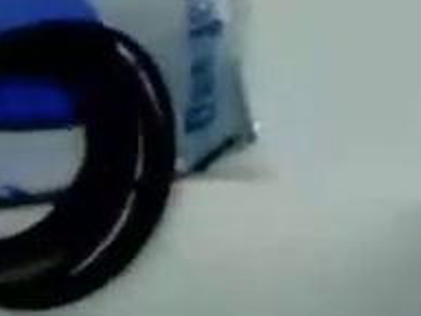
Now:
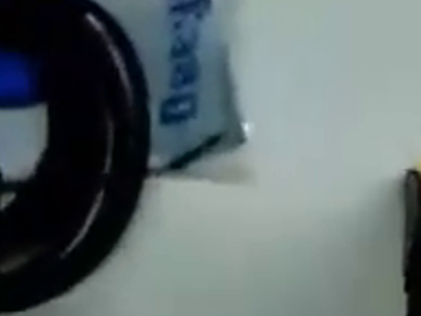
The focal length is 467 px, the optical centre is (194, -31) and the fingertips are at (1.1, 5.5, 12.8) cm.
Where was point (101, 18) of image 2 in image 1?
[130, 47]
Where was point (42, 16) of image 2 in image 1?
[74, 48]
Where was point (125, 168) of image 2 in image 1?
[154, 175]
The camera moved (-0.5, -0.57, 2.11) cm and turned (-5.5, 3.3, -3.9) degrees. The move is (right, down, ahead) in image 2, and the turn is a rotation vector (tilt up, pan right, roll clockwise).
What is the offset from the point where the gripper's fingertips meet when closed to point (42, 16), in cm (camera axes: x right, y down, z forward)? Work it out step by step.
Same point in image 1: (74, 48)
Lens distortion: small
Without the rotation = (74, 48) rotated by (5.5, -3.3, 3.9) degrees = (43, -6)
Disparity in y = -6 - 16 = -22 px
Pixels from centre = -6 - (-31) = 25 px
Depth = (focal length × move down - pixels from centre × move ahead) / disparity = (467 × (-0.57) - 25 × 2.11) / (-22) = (-266.19 - 52.75) / (-22) = -318.94 / (-22) = 14.5 cm
Right of the camera ≈ -4.9 cm
Down from the camera ≈ 1.5 cm
Offset = (right, down, depth) - fingertips = (-4.9, 1.5, 14.5) - (1.1, 5.5, 12.8) = (-6.0, -4.0, 1.7) cm
Is that point where the fingertips would close? no
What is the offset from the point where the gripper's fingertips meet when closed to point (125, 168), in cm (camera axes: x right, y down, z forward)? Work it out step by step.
Same point in image 1: (154, 175)
Lens distortion: large, but it has little effect on this depth
Without the rotation = (154, 175) rotated by (5.5, -3.3, 3.9) degrees = (117, 121)
Disparity in y = 121 - 168 = -47 px
Pixels from centre = 121 - (-31) = 152 px
Depth = (focal length × move down - pixels from centre × move ahead) / disparity = (467 × (-0.57) - 152 × 2.11) / (-47) = (-266.19 - 320.72) / (-47) = -586.91 / (-47) = 12.5 cm
Right of the camera ≈ -2.0 cm
Down from the camera ≈ 5.8 cm
Offset = (right, down, depth) - fingertips = (-2.0, 5.8, 12.5) - (1.1, 5.5, 12.8) = (-3.1, 0.3, -0.3) cm
Is that point where the fingertips would close? maybe
